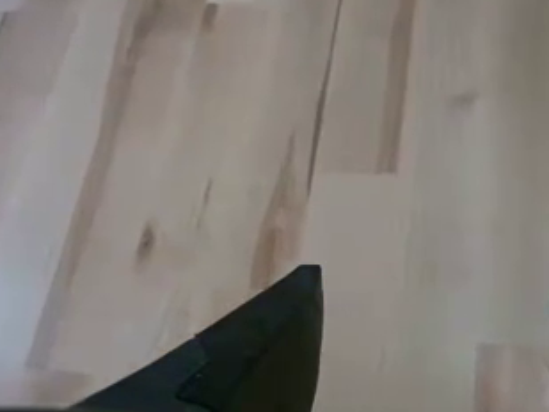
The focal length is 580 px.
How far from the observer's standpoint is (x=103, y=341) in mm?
305

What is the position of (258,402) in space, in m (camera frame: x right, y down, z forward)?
(-0.002, 0.024, 0.072)

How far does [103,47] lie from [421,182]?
22.1 cm

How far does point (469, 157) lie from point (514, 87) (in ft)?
0.149

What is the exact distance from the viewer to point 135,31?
37.6 centimetres

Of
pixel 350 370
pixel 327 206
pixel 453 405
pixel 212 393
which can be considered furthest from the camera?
pixel 327 206

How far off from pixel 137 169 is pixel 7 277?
87 mm

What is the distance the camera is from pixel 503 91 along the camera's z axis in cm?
28.0

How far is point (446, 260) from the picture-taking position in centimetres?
26.0

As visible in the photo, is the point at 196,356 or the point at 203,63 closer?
the point at 196,356

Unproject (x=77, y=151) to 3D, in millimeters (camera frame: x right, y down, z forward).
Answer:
(-109, -31, 355)

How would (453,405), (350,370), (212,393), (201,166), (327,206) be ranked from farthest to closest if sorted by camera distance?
(201,166)
(327,206)
(350,370)
(453,405)
(212,393)

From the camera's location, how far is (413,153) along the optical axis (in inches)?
11.21

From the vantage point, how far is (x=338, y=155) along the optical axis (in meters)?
0.298

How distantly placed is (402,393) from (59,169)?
0.229 meters

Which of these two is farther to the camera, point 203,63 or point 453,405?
point 203,63

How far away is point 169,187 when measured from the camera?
0.326 metres

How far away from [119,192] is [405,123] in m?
0.160

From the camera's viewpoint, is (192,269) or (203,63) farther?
(203,63)

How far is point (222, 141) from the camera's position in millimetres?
325

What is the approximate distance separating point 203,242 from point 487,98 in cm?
16.4

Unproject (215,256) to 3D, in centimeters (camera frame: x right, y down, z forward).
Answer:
(-2.8, 2.5, 30.1)

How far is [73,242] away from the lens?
1.091 ft
